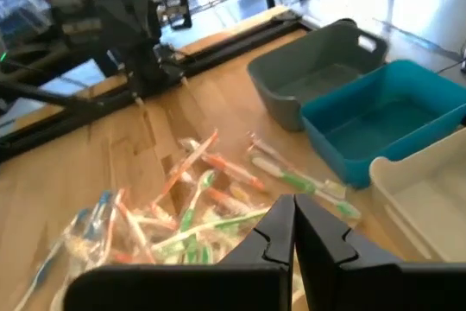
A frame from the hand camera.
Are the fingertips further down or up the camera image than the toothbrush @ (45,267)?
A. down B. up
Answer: B
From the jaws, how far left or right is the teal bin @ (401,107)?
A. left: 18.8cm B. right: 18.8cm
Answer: B
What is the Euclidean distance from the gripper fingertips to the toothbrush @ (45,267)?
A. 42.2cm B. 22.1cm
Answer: A
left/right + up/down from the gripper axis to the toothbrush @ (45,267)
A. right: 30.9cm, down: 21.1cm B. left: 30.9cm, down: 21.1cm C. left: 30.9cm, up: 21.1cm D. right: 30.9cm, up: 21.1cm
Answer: B
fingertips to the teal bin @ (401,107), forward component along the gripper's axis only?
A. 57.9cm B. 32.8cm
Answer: B
